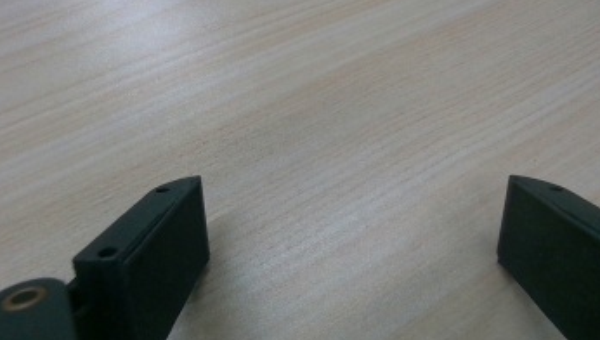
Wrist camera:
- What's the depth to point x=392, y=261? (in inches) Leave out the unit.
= 4.2
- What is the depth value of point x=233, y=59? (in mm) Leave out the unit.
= 144
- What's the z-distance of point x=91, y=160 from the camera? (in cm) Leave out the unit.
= 12.5
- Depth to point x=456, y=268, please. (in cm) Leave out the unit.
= 10.4
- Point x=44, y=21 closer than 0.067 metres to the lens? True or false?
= false
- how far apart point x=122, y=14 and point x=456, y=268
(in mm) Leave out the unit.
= 157
